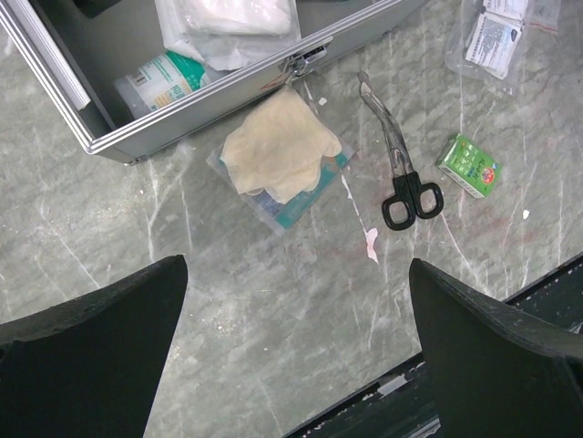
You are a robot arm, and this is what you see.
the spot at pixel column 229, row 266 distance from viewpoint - 33 cm.
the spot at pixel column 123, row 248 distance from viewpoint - 31 cm.
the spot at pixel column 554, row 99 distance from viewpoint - 39 cm.
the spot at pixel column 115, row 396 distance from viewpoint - 10 cm.
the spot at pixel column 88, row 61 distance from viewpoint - 29 cm.
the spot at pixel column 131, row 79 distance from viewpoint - 26 cm.
